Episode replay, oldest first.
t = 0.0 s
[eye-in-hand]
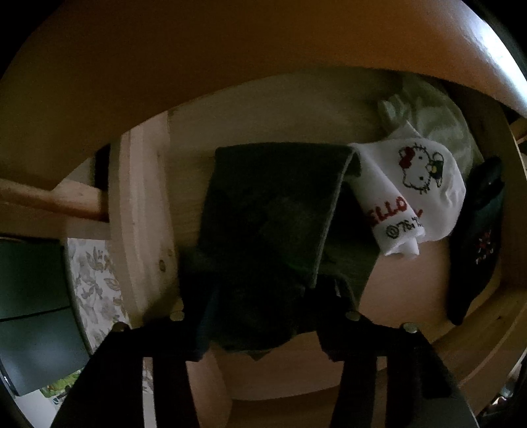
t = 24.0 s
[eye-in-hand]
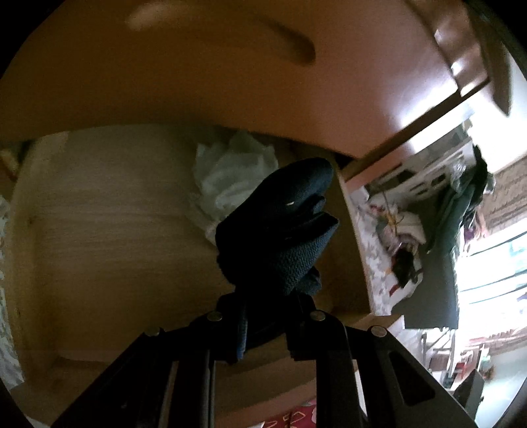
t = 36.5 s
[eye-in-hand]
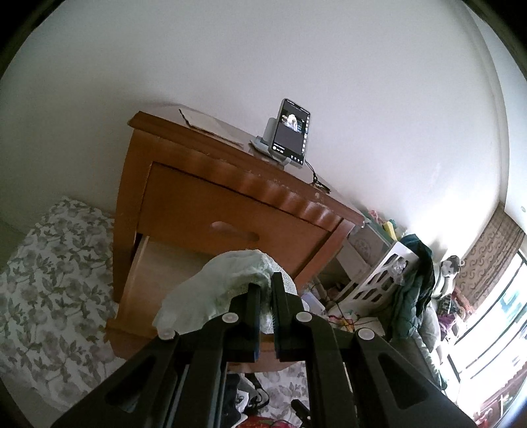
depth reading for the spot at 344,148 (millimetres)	710
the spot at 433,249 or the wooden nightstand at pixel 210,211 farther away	spot at 433,249
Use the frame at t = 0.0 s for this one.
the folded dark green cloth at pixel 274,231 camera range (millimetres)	108
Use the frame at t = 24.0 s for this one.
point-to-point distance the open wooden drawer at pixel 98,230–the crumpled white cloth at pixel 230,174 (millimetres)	157
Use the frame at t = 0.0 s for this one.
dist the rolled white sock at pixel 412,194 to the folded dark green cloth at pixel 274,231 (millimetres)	95
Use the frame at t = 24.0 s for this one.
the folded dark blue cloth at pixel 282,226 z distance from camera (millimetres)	100
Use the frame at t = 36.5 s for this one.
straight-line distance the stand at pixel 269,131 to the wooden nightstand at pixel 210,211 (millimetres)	183
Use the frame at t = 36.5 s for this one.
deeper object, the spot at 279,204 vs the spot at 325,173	spot at 325,173
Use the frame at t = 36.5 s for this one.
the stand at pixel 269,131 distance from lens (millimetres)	347
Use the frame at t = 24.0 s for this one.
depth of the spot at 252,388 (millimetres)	114
